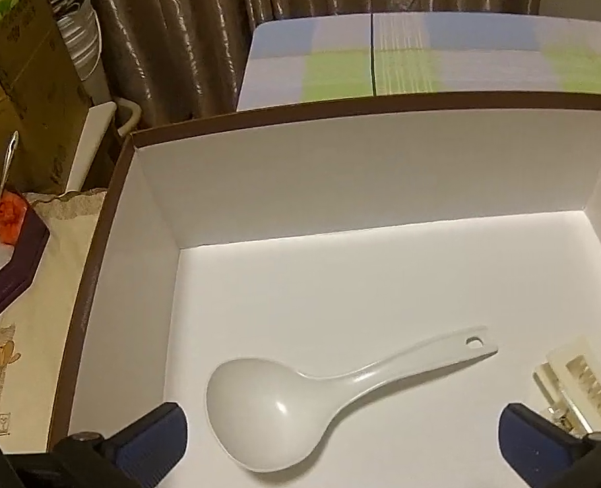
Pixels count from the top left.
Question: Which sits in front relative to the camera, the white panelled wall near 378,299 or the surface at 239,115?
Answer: not in the image

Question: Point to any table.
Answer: 485,47

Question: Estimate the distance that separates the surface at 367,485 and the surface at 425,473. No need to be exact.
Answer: about 0.03 m

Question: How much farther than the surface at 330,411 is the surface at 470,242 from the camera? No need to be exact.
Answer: about 0.08 m

